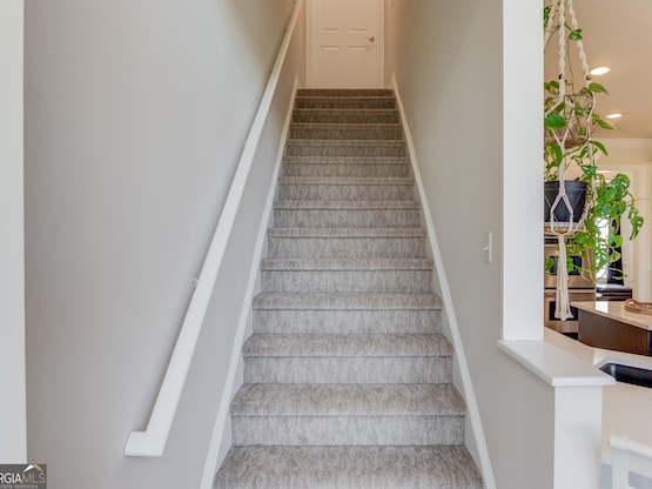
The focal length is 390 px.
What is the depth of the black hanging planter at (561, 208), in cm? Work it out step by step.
Edges: (544, 201), (586, 201)
Physical size ≈ 13.4 cm
Apparent size = 586 − 544 = 42 px
Distance = focal length × physical size / apparent size = 390 × 13.4 / 42 = 124.4 cm
